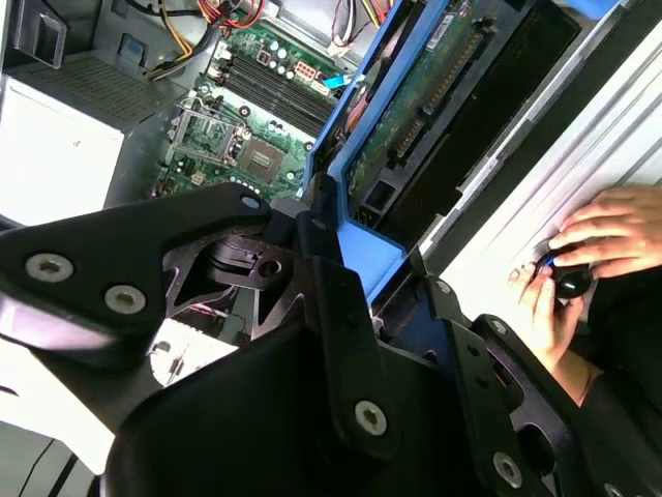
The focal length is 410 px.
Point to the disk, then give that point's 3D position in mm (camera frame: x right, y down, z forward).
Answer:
(414,93), at (27, -49, 130)

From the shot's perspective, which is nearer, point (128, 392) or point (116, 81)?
point (128, 392)

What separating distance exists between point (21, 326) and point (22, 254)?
1.2 cm

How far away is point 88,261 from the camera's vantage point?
0.232ft

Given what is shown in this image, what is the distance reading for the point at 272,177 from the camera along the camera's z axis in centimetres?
45.1

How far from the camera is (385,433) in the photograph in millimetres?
65

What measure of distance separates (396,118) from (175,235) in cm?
8.4

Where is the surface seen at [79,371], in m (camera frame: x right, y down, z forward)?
(-0.040, 0.020, 0.065)

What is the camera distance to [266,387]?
0.229ft

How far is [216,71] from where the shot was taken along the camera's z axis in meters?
0.381

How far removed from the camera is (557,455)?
0.092m

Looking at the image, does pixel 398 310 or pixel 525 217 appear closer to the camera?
pixel 398 310

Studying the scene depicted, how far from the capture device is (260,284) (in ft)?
0.363

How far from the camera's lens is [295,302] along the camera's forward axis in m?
0.097

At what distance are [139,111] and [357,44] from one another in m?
0.208

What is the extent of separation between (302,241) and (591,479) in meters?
0.081

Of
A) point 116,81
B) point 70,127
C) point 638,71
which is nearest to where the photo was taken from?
point 70,127

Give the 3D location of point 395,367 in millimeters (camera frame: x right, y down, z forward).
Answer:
(14, 26, 87)
